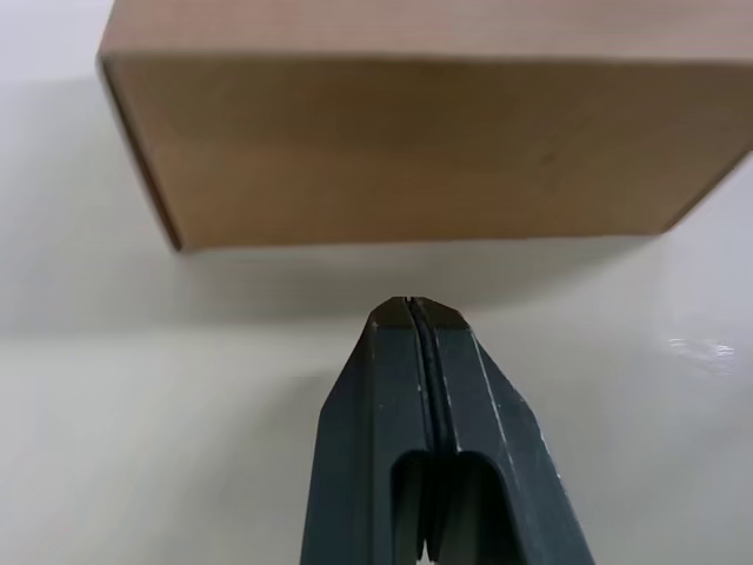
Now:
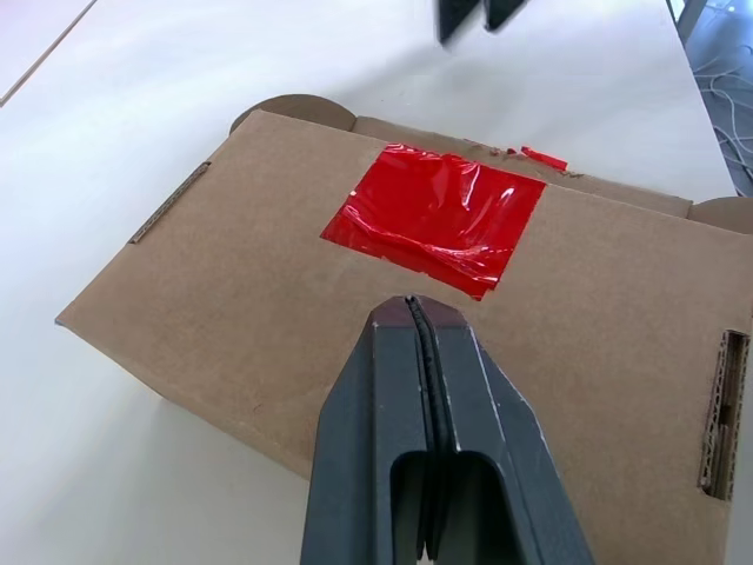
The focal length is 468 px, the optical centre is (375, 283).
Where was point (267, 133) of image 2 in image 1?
out of view
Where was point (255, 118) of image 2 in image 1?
out of view
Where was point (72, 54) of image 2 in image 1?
out of view
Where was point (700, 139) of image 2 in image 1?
out of view
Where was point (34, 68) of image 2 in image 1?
out of view
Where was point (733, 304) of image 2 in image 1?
out of view
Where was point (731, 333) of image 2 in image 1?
out of view
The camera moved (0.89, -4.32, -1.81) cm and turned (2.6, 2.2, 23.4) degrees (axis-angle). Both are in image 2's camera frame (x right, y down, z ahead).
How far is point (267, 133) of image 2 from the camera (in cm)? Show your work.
Match in image 1: out of view, so can't triangulate
Depth ≈ 15.1 cm
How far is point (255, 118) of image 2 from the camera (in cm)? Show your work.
Match in image 1: out of view, so can't triangulate
Depth ≈ 15.6 cm
